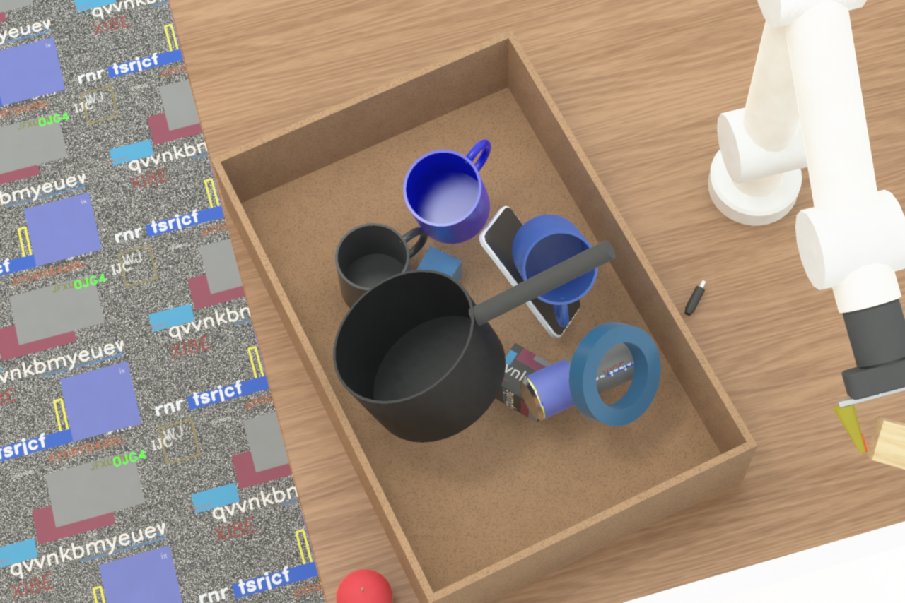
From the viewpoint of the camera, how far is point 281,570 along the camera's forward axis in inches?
116.34

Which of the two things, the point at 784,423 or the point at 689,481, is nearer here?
the point at 689,481

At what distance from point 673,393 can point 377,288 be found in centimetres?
38.4

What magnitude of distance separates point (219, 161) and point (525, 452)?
0.500 metres

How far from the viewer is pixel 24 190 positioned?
128.05 inches

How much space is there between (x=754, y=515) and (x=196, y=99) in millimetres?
878

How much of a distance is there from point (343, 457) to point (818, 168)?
65.1 centimetres

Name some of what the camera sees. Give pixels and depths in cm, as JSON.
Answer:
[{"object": "mug", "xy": [449, 193], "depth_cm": 214.1}]

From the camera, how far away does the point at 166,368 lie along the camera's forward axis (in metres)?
3.105

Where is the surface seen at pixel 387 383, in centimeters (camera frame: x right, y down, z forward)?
(-7.5, 9.3, 204.5)

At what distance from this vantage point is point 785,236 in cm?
220.4

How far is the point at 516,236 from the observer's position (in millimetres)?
2084

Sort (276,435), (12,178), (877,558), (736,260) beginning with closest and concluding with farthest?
(877,558) < (736,260) < (276,435) < (12,178)

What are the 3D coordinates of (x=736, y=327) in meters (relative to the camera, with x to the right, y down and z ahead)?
(0.342, 0.032, 2.156)

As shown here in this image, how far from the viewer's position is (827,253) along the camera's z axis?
1.827 metres

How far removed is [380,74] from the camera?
231.0 centimetres

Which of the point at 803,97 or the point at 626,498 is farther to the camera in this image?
the point at 626,498

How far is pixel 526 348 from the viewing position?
7.047 feet
